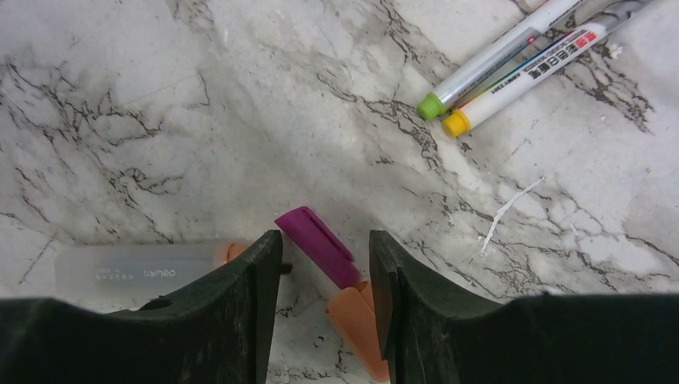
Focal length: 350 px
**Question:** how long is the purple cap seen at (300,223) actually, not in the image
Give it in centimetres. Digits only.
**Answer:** 4.3

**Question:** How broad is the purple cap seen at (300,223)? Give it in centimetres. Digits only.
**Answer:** 1.5

